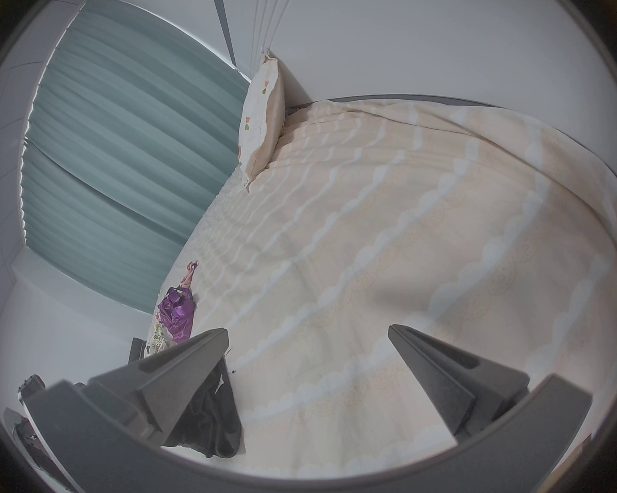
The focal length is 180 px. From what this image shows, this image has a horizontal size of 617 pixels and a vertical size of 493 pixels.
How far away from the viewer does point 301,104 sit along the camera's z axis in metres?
0.568

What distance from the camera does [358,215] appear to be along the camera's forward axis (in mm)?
200

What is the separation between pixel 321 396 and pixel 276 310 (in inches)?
4.58

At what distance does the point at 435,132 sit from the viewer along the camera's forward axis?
155mm

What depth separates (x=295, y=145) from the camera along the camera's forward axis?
461 mm

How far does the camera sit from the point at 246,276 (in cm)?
30.8

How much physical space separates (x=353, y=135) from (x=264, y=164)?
1.126ft

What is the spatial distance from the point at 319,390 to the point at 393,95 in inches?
15.56

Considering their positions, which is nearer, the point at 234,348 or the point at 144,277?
the point at 234,348

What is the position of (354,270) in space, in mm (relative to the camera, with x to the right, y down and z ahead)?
(46, 24, 171)

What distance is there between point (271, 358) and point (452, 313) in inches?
7.51

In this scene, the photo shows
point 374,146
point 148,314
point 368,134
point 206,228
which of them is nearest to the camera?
point 374,146

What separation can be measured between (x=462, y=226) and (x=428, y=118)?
0.146 metres

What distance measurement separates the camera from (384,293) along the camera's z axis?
14.0 centimetres

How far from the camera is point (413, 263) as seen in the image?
13.4 centimetres

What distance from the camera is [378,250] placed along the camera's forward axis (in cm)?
16.2

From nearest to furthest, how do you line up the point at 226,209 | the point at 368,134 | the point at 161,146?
the point at 368,134 → the point at 226,209 → the point at 161,146

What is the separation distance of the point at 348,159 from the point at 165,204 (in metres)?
1.774

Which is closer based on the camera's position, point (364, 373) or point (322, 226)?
point (364, 373)

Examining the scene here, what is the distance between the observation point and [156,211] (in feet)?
4.327

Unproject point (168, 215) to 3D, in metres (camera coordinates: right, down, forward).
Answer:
(-1.348, -0.296, 1.390)

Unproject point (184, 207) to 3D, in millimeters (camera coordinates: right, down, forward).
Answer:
(-1166, -364, 1410)

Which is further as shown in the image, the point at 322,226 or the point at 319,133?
the point at 319,133
